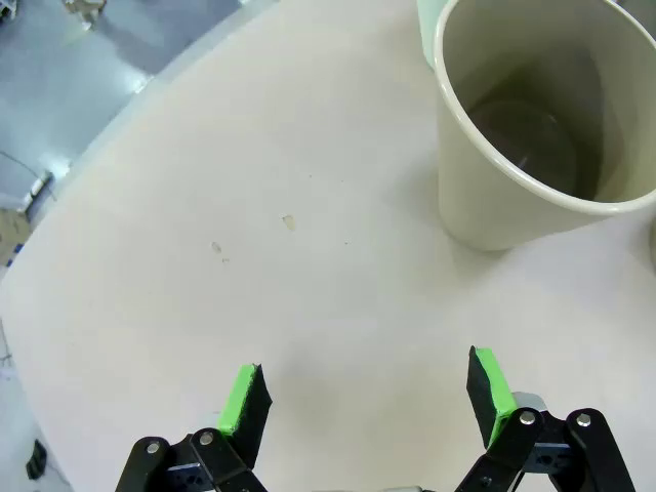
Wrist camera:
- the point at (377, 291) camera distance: 241 millimeters
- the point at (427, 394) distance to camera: 226 millimeters
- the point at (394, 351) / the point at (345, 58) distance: 223 millimeters
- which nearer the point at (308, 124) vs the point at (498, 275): The point at (498, 275)
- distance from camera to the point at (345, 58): 269 millimeters
